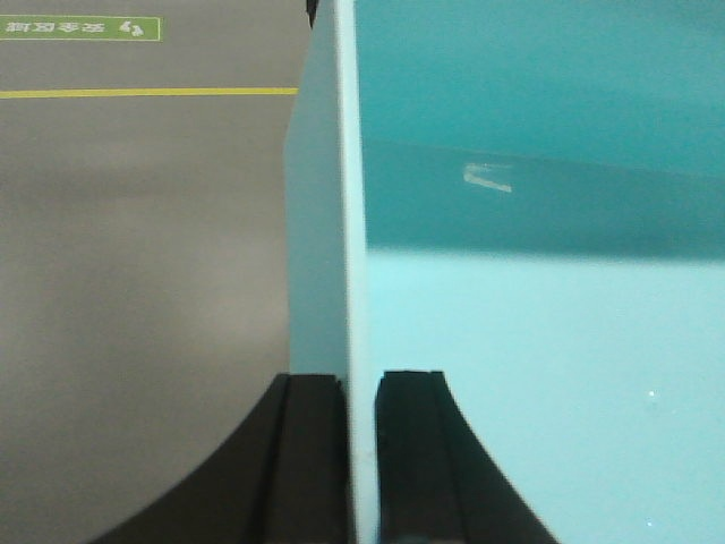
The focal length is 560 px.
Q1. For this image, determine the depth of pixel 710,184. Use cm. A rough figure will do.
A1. 73 cm

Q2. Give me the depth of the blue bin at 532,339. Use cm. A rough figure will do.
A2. 25 cm

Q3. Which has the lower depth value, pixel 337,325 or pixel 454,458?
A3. Pixel 454,458

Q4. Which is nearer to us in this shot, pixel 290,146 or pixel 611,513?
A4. Pixel 611,513

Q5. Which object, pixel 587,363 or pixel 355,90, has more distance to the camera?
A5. Pixel 587,363

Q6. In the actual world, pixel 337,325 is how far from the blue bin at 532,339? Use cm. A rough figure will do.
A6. 15 cm

